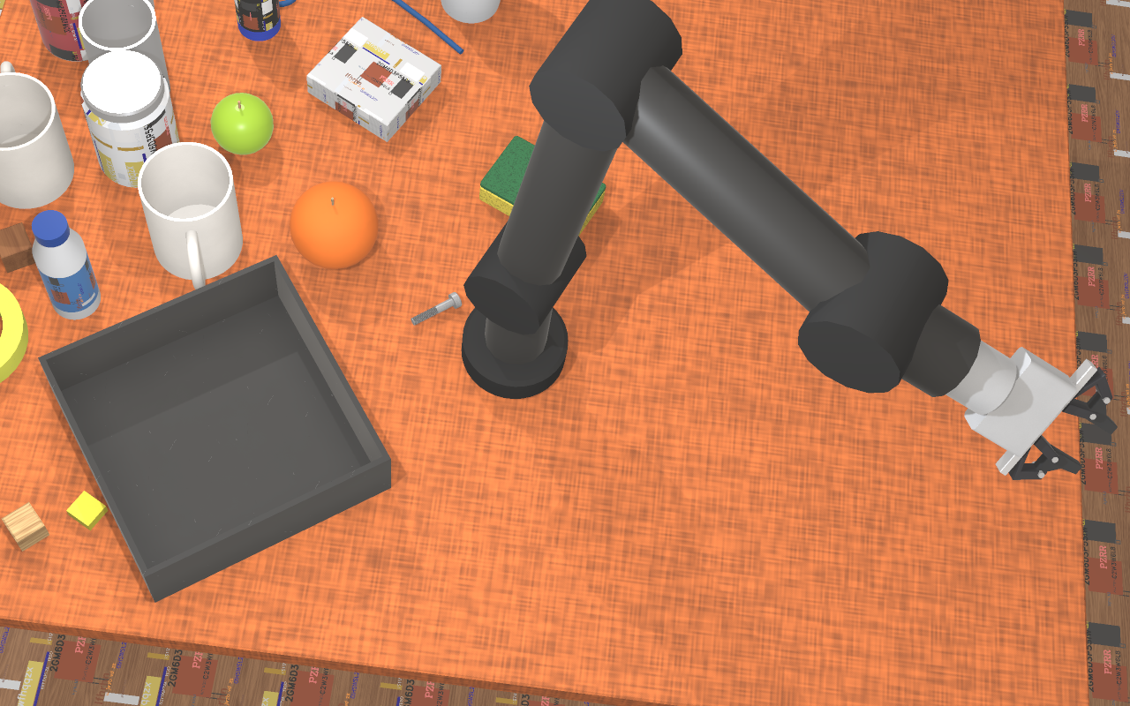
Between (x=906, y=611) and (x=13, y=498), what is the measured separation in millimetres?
800

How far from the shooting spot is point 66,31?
63.72 inches

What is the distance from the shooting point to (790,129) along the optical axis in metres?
1.712

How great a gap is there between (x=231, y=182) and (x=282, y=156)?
0.151m

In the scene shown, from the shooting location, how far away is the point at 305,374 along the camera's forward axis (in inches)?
60.50

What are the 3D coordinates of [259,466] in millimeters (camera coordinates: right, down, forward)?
(-275, 102, 1493)

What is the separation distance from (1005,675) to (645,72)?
27.11 inches

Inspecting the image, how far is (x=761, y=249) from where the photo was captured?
1.113 meters

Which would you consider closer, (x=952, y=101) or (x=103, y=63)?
(x=103, y=63)

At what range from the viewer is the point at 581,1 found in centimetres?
175.9

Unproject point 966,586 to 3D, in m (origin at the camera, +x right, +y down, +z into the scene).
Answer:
(0.365, 0.212, 1.508)

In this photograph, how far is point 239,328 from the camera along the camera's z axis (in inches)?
61.06

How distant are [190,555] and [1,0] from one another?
1496mm

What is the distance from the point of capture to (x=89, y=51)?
1560 mm

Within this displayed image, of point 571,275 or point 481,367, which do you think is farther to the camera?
point 481,367

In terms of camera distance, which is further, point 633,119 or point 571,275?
point 571,275

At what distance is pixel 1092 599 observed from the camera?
7.549ft
